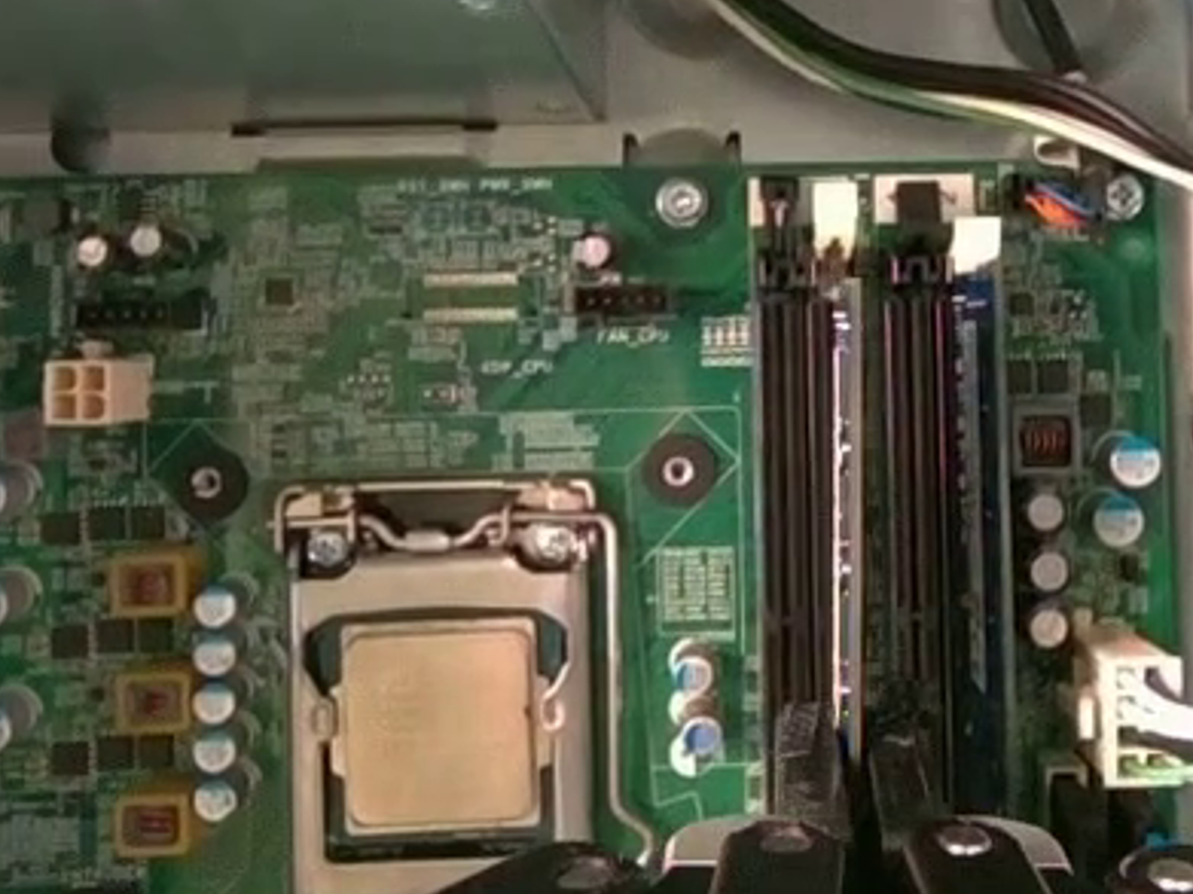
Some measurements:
Let me know whether the processor near (437,718) exceeds 2 in in width. Write 1 for yes and 0 for no. -> 0
what is distance of the processor near (437,718) to the camera -> approximately 7 in
